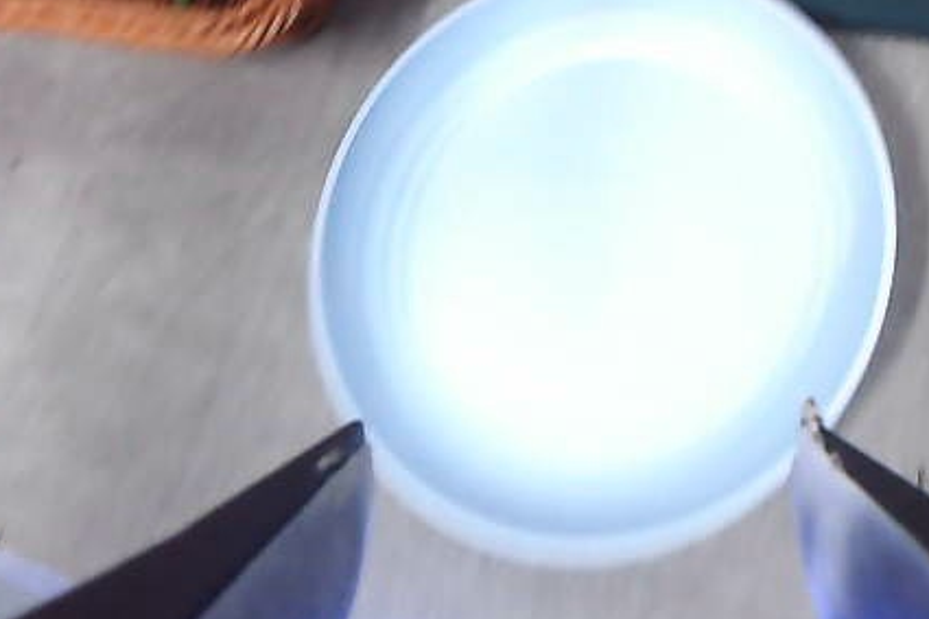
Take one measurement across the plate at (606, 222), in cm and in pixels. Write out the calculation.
Actual size ~ 20.6 cm
Edge pixels: (383, 476), (824, 36)
Apparent size = sqrt((824 - 383)**2 + (476 - 36)**2) = 623 px
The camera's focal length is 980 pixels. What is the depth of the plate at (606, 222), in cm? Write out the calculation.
Distance = focal length * actual size / apparent size = 980 * 20.6 / 623 = 32.4 cm
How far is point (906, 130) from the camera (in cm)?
32.1
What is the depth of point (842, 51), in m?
0.333
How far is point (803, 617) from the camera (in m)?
0.298
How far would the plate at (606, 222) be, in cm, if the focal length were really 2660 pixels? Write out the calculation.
Distance = focal length * actual size / apparent size = 2660 * 20.6 / 623 = 88.0 cm
